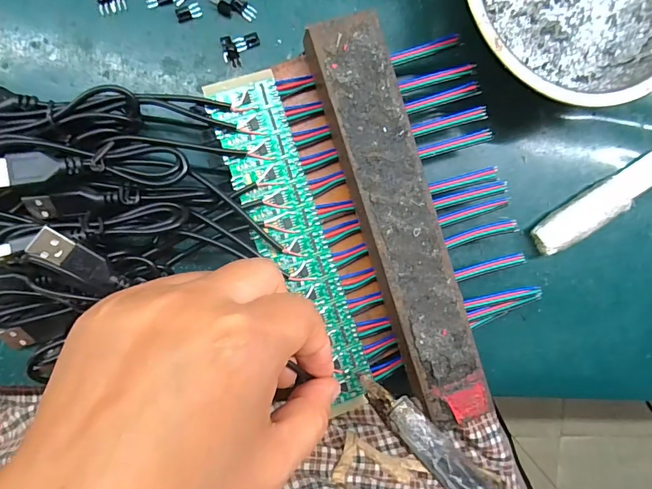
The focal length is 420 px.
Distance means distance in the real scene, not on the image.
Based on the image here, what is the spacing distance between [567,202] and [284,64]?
174 millimetres

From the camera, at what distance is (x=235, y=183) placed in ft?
0.63

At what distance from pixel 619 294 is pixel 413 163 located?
0.16 meters

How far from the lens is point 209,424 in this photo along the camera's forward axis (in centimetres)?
11.7

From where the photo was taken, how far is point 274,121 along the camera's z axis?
7.74 inches

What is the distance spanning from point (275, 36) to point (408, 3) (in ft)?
0.24

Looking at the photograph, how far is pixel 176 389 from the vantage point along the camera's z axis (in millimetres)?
118

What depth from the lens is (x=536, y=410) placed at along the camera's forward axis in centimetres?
101.5

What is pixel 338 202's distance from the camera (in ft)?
0.67

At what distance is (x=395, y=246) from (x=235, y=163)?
3.25 inches

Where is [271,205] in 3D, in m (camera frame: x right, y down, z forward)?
(-0.026, -0.018, 0.198)

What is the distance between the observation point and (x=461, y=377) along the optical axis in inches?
7.72

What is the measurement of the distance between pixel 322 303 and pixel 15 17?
0.635 feet

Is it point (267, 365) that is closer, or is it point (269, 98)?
point (267, 365)

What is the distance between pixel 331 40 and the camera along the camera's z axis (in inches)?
7.13

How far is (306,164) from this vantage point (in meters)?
0.20

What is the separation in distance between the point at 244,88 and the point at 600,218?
0.678 feet

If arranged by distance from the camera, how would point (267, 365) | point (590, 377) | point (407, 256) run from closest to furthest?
point (267, 365)
point (407, 256)
point (590, 377)

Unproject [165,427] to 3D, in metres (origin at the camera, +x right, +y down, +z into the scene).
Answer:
(-0.043, 0.050, 0.114)

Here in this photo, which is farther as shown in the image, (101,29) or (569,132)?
(569,132)

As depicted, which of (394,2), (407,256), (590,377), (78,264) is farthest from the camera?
(590,377)

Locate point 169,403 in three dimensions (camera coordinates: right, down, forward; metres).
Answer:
(-0.043, 0.044, 0.116)

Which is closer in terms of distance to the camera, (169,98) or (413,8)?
(169,98)
